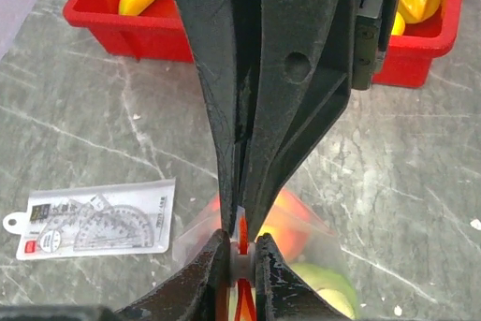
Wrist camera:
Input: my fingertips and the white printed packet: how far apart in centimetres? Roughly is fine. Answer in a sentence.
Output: The white printed packet lies roughly 32 cm from the fingertips.
